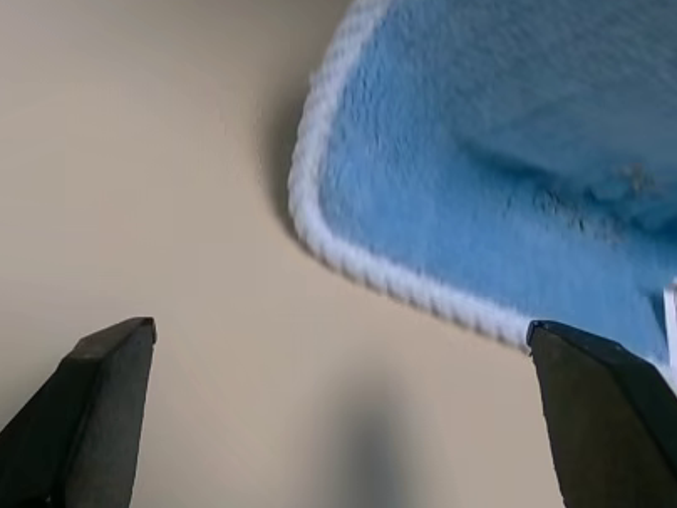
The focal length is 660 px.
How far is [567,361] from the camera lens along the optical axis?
0.360ft

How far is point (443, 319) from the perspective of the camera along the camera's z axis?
0.215 meters

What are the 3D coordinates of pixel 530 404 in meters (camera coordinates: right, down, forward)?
(0.059, 0.047, 0.209)

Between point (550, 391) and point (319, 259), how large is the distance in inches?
4.24

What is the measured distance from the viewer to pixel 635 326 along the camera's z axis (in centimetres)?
21.6

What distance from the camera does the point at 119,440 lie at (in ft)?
0.321

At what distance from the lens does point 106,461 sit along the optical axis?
0.089 meters

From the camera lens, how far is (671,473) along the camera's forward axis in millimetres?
79

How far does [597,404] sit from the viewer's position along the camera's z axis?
9.9cm

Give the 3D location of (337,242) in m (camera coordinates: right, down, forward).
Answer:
(0.000, -0.003, 0.204)

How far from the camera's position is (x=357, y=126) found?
0.665 ft

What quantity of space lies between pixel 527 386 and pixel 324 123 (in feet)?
0.338

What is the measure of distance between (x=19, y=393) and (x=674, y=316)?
198 mm

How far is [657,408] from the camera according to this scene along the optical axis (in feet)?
0.295

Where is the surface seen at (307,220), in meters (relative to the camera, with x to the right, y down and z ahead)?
(-0.009, -0.010, 0.201)
